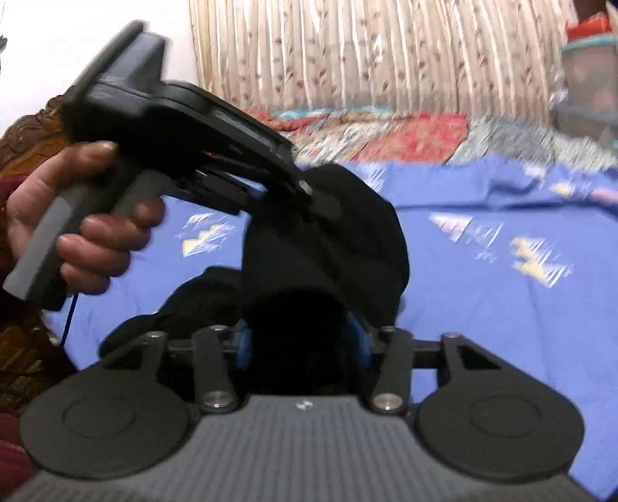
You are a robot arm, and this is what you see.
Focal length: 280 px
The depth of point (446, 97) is forty-four inches.
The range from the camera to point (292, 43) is forty-nine inches.
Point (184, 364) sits three inches from the camera.
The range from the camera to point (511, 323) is nine inches.
